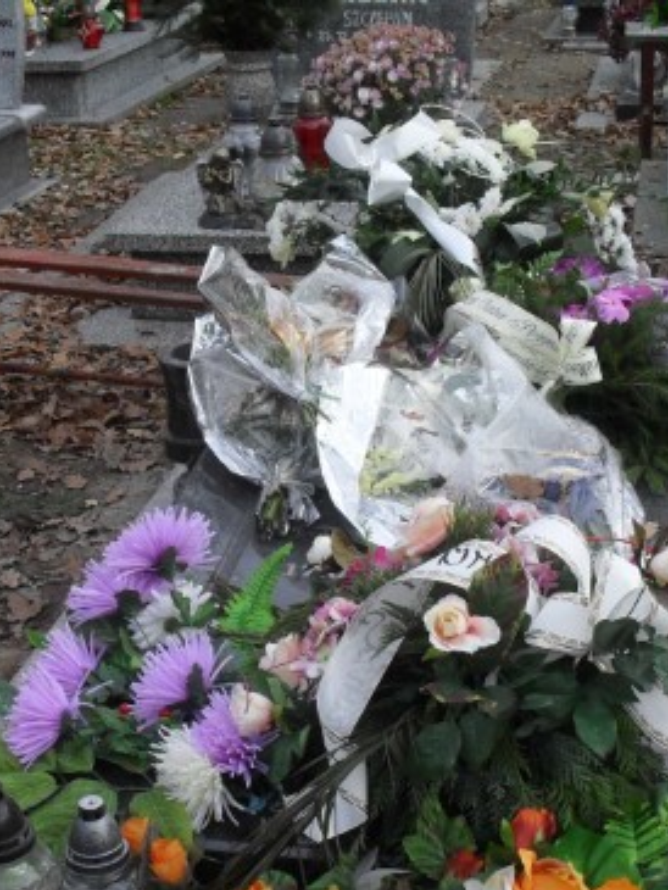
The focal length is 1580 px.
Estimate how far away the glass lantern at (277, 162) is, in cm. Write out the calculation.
Edges: (288, 125), (260, 204)
True size ~ 25.6 cm
Size in the image = sqrt((288 - 260)**2 + (204 - 125)**2) = 84 px
Distance = focal length * true size / size in the image = 1580 * 25.6 / 84 = 481.5 cm
